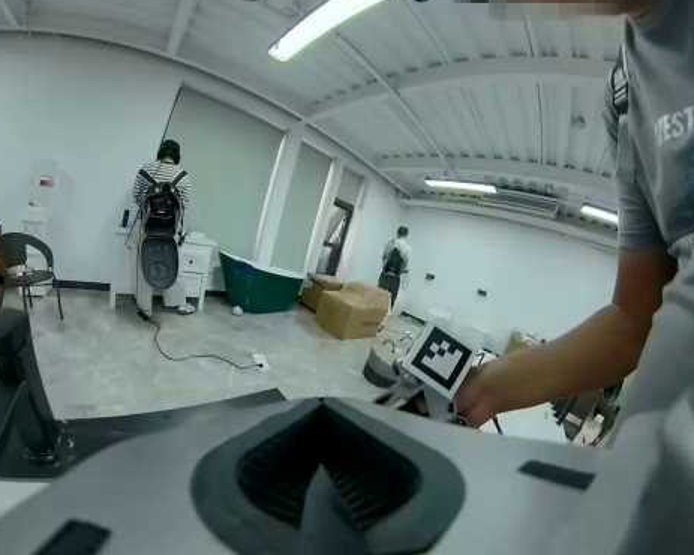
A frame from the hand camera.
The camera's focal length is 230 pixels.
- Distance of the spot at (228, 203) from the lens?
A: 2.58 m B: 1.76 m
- A
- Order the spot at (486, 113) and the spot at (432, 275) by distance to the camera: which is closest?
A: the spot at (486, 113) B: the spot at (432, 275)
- A
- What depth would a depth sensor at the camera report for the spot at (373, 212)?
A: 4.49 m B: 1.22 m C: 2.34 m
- A
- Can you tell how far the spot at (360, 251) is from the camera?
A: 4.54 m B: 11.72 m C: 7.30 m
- A
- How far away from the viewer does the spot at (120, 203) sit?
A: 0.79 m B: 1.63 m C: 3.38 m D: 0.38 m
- B
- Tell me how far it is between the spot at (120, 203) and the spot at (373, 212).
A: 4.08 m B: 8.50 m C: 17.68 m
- A
